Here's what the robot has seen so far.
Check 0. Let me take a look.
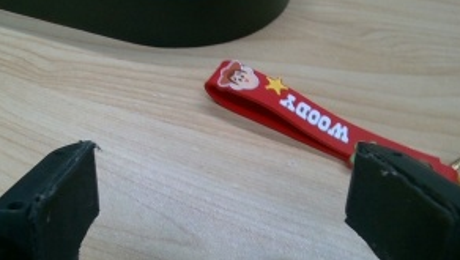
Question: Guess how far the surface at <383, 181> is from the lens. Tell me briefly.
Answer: Looks like 8.3cm.

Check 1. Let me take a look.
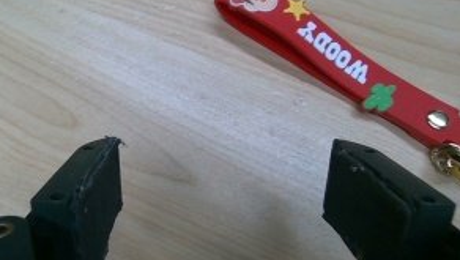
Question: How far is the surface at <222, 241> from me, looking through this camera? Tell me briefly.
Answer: Looks like 11.6cm.

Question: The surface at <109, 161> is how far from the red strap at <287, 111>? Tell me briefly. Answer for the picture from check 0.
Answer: About 7.9cm apart.

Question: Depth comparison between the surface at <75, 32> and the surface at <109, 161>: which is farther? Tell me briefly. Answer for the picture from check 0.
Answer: The surface at <75, 32>, by depth.

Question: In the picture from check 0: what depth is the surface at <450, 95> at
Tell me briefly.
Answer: The camera is 18.3cm from the surface at <450, 95>.

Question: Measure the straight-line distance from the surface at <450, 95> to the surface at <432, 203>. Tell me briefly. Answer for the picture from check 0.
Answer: 13.8cm

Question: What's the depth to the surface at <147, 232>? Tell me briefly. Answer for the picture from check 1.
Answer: Looks like 11.4cm.

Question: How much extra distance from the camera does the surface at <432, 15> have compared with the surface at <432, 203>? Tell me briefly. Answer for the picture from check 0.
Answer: Depth difference is 16.1cm.

